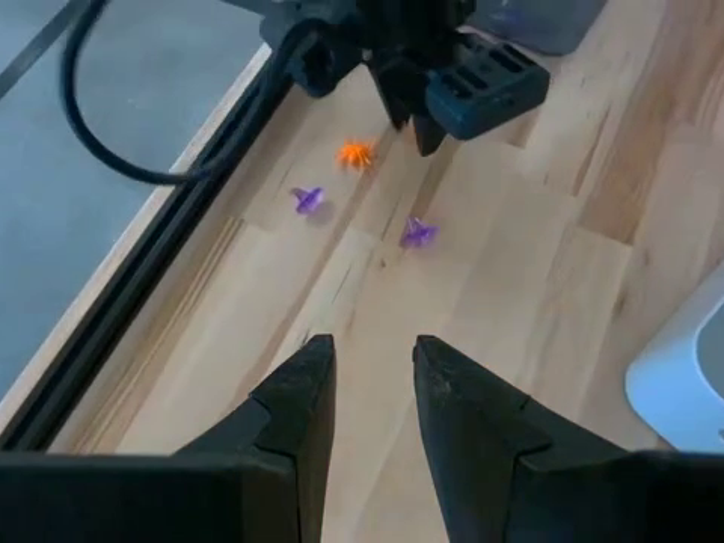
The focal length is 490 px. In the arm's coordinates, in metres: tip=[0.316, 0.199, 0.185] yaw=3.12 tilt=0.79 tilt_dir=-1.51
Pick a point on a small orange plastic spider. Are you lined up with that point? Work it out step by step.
Small orange plastic spider: pixel (356, 153)
Where the gripper would land, going straight down: (379, 448)
Error right in the image ≈ -0.008 m
Error up in the image ≈ 0.204 m
Image right, in the arm's axes = (cos(yaw), sin(yaw)) = (cos(3.12), sin(3.12)) = (-1.000, 0.022)
Image up, in the arm's axes = (-sin(yaw), cos(yaw)) = (-0.022, -1.000)
Move = error right × image right + error up × image up = -0.008 × (-1.000, 0.022) + 0.204 × (-0.022, -1.000) = (0.004, -0.204) m
Target = tip + move = (0.316, 0.199) + (0.004, -0.204) = (0.320, -0.005) m
Distance to move = √(0.004² + (-0.204)²) = 0.204 m
Lined up (within 0.02 m)? 0.204 ≥ 0.02, so no
